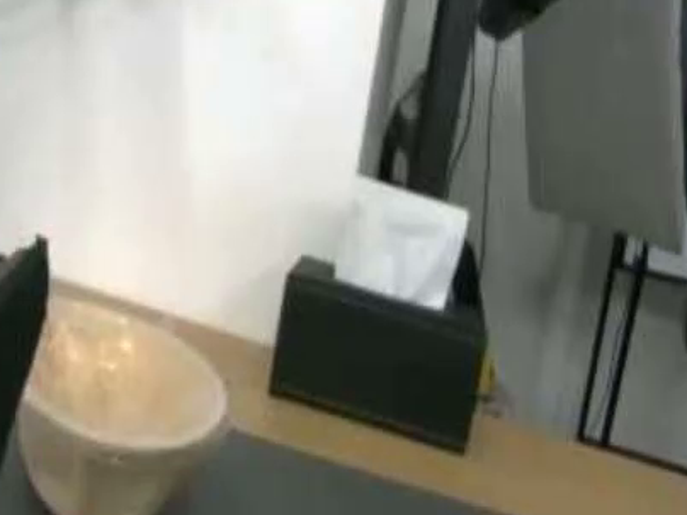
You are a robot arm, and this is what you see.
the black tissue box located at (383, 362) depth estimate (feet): 2.6
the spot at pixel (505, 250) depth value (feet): 10.1
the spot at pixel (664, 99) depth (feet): 6.0
